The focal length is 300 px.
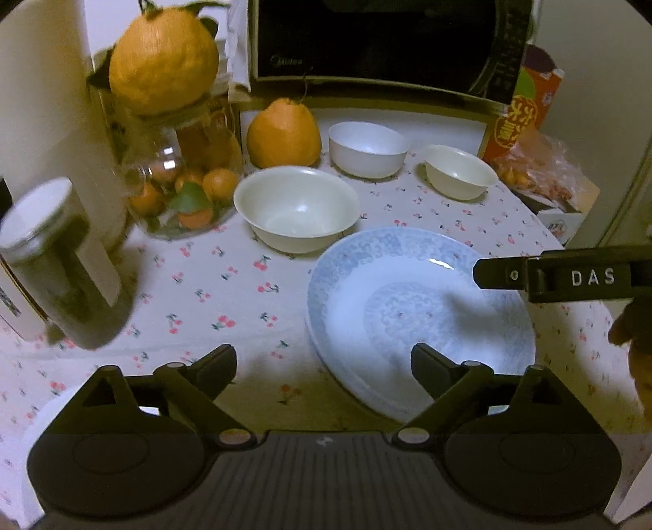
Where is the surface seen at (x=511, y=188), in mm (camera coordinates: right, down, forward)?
(463, -216, 614)

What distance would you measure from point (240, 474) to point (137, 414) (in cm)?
3.4

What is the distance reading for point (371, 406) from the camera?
0.162 m

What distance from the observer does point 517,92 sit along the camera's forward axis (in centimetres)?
45.0

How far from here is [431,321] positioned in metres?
0.235

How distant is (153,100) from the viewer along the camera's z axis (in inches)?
7.14

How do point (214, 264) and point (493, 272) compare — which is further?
point (214, 264)

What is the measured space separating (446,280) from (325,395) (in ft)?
0.511

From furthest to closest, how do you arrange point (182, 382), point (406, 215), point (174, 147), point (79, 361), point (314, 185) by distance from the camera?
point (406, 215)
point (314, 185)
point (174, 147)
point (79, 361)
point (182, 382)

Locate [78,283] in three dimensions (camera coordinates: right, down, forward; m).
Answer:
(-0.171, 0.005, 0.159)

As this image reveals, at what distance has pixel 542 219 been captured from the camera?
0.574 m

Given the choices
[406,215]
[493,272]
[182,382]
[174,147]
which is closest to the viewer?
[182,382]

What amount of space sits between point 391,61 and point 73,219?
41.4 cm

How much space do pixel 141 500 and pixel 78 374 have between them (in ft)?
0.735

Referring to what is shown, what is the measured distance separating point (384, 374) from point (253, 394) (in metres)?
0.090

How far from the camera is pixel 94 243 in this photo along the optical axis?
0.563ft

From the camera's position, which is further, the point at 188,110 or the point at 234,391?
the point at 188,110

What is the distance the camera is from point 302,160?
1.182 ft

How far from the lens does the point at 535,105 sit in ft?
1.839

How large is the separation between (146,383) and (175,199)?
22.9 cm

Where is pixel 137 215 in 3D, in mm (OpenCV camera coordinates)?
(-199, -65, 275)

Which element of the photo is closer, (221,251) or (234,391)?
(234,391)

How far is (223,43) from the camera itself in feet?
0.914
